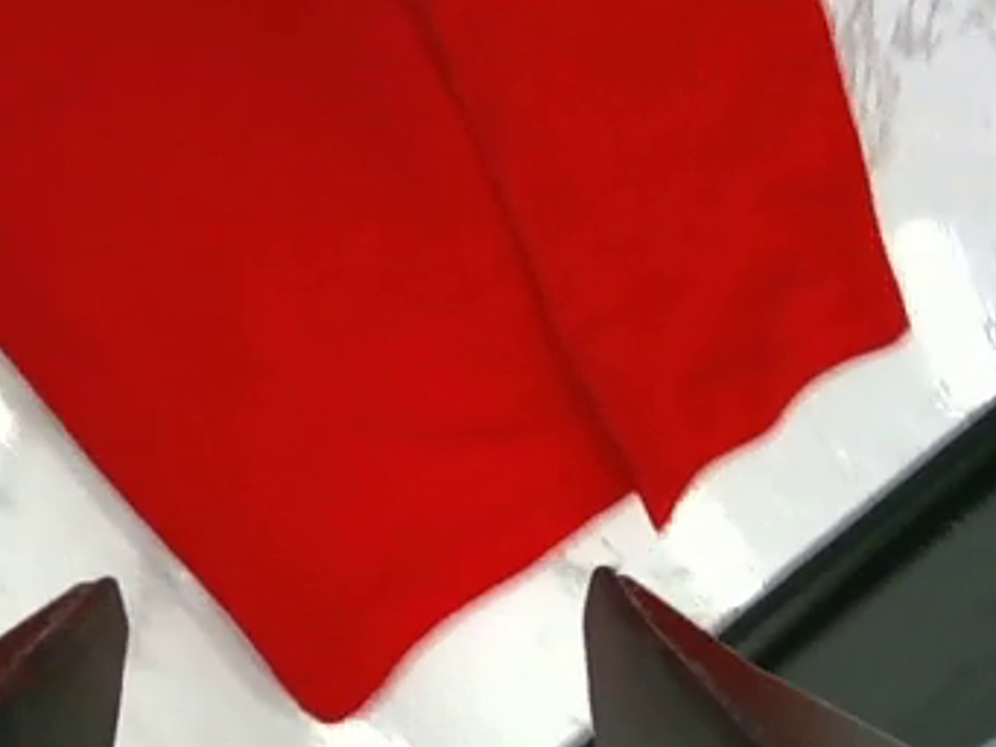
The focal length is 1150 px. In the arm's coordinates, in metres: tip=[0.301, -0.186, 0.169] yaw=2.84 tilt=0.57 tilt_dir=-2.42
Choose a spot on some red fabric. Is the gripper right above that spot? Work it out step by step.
Red fabric: pixel (366, 121)
Where the gripper would land: (153, 296)
Error right in the picture: about 0.057 m
Error up in the picture: about 0.041 m
Picture right, in the arm's axes = (cos(yaw), sin(yaw)) = (cos(2.84), sin(2.84)) = (-0.955, 0.297)
Picture up, in the arm's axes = (-sin(yaw), cos(yaw)) = (-0.297, -0.955)
Move = error right * picture right + error up * picture up = 0.057 * (-0.955, 0.297) + 0.041 * (-0.297, -0.955) = (-0.067, -0.022) m
Target = tip + move = (0.301, -0.186) + (-0.067, -0.022) = (0.234, -0.208) m
Distance to move = sqrt((-0.067)^2 + (-0.022)^2) = 0.071 m
Lined up (within 0.02 m)? 0.071 >= 0.02, so no
